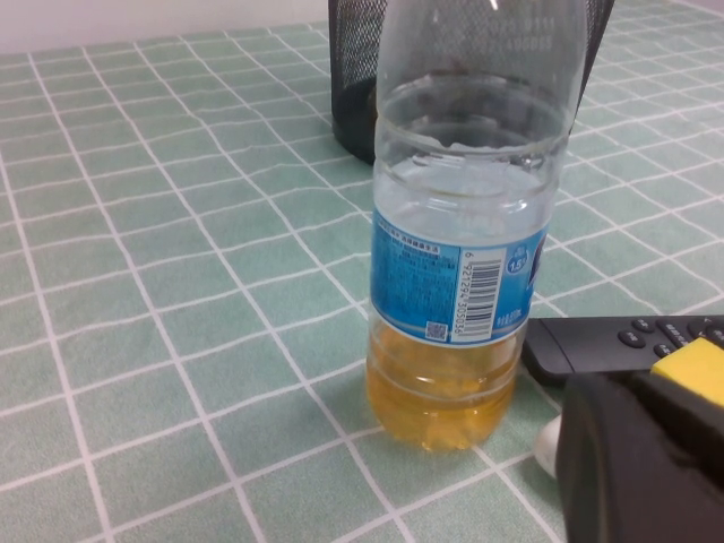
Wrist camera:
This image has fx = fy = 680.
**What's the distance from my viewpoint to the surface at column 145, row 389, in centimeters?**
30.4

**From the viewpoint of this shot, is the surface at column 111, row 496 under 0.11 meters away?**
No.

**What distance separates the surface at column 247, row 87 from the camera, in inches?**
23.4

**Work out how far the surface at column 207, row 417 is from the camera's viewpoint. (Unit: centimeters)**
29.2

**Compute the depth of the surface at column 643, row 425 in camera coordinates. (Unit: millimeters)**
93

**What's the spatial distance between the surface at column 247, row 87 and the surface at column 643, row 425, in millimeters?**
551

